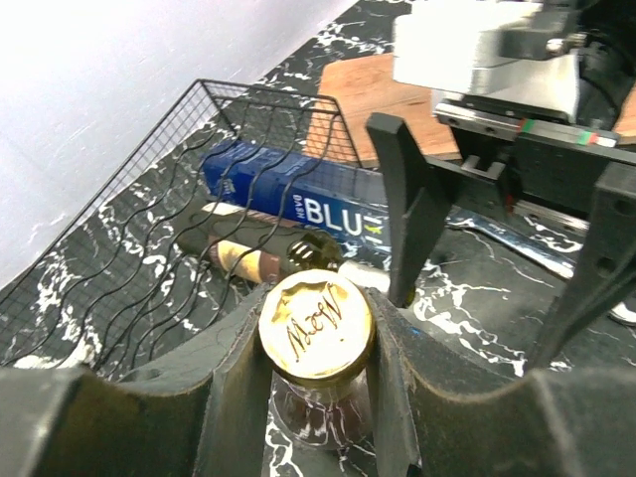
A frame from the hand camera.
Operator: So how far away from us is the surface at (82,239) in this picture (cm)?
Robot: around 65.6 cm
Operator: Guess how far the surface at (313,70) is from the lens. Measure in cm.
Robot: around 71.4 cm
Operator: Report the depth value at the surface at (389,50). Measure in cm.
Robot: around 68.1 cm
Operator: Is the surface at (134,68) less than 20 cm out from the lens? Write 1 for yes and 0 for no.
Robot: 0
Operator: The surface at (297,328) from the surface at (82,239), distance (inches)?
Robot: around 25.5 in
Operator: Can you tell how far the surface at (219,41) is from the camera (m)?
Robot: around 0.680 m
